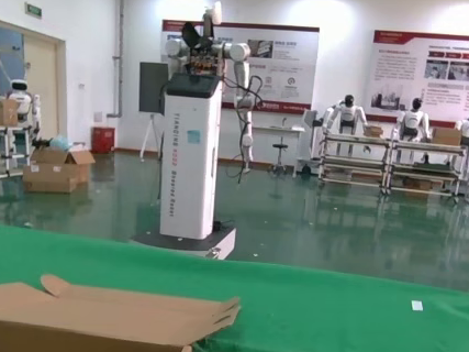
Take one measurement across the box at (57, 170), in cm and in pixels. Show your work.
Real span: about 71.9 cm
Edges: (24, 169), (89, 172)
Span in the image = sqrt((89 - 24)^2 + (172 - 169)^2) = 65 px
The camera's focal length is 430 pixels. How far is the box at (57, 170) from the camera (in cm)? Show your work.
Depth = focal length * real span / span in the image = 430 * 71.9 / 65 = 475.6 cm
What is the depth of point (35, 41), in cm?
566.5
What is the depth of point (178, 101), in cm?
243.0
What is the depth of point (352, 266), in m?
3.226
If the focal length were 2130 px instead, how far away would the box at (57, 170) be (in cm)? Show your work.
Depth = focal length * real span / span in the image = 2130 * 71.9 / 65 = 2356.1 cm
